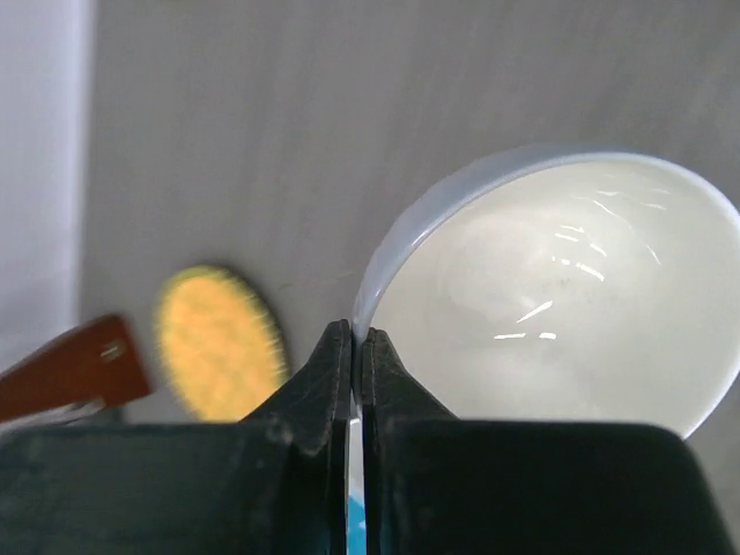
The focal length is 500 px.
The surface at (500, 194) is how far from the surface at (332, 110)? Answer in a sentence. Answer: It's about 0.252 m.
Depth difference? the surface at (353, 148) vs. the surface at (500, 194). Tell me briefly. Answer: 0.220 m more distance.
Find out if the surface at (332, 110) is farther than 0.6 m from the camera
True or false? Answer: False.
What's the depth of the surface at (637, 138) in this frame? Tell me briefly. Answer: About 0.270 m from the camera.
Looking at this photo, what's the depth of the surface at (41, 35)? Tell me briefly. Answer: Somewhere near 0.508 m.
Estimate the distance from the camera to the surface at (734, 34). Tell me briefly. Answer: 0.239 m or so.
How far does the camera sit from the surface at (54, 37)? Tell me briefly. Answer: About 0.516 m from the camera.
